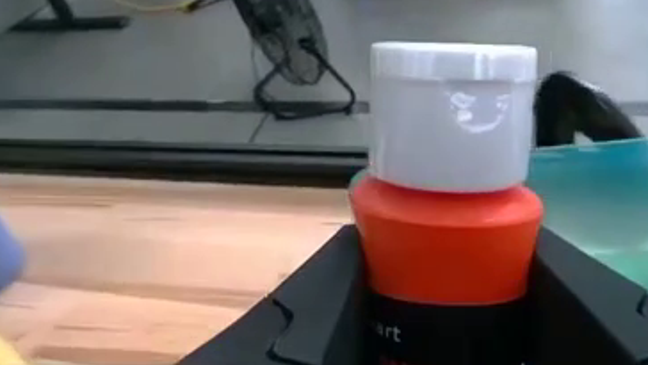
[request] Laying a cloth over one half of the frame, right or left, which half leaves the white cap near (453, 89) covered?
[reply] right
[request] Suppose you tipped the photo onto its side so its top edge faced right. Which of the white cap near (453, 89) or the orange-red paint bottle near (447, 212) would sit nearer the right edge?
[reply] the white cap
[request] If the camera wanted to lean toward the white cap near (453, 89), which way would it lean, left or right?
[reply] right
